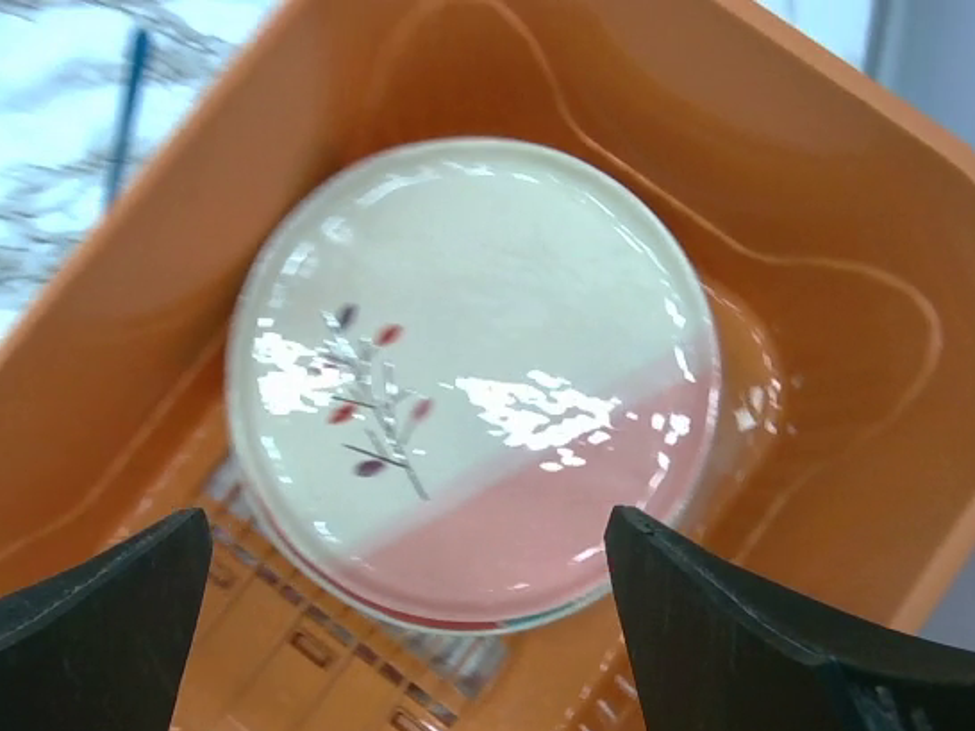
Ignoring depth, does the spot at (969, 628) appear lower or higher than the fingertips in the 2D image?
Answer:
lower
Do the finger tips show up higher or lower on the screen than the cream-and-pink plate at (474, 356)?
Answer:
lower
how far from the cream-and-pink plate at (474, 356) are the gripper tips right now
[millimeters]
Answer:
167
